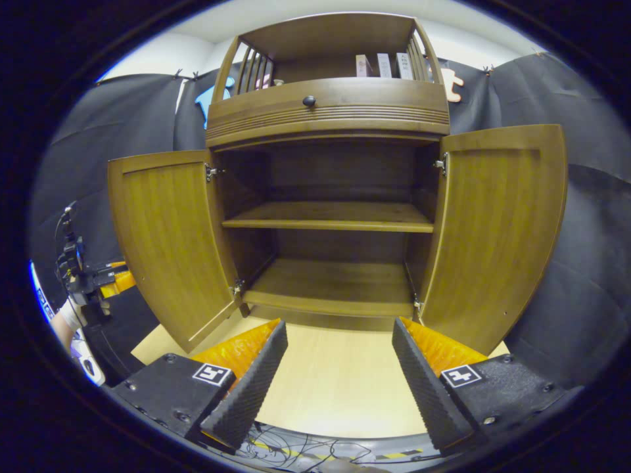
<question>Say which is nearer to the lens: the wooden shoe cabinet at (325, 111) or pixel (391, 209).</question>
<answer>The wooden shoe cabinet at (325, 111).</answer>
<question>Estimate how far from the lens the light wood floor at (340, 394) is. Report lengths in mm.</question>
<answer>358 millimetres.</answer>
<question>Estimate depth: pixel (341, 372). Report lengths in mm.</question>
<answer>429 millimetres.</answer>
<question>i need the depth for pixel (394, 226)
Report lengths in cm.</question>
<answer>42.9 centimetres.</answer>
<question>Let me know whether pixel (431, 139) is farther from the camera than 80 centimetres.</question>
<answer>No.</answer>
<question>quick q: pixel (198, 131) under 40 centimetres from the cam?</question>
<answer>No.</answer>
